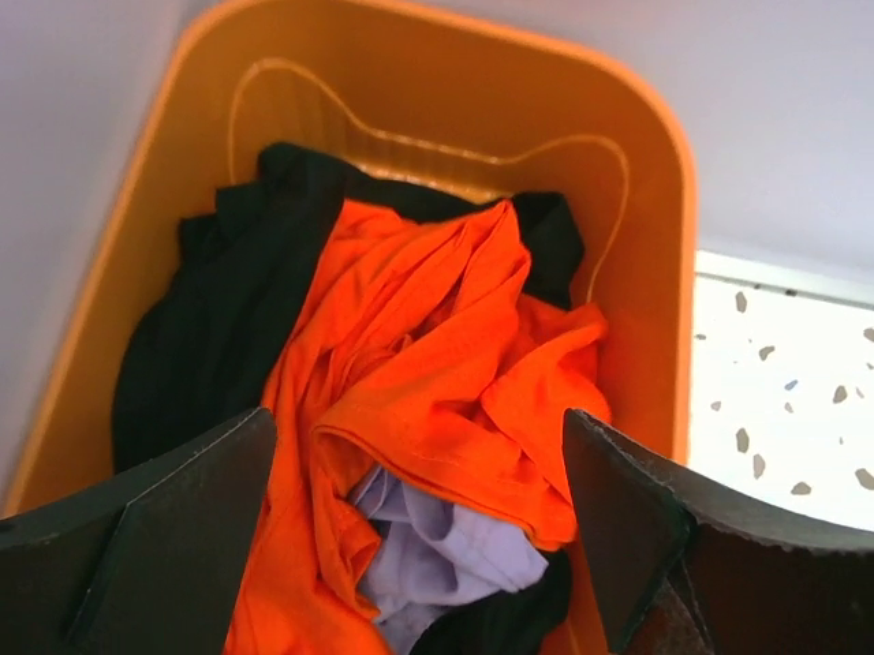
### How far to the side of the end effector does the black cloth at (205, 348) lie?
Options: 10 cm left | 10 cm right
10 cm left

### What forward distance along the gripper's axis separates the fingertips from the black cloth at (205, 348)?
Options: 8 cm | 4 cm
8 cm

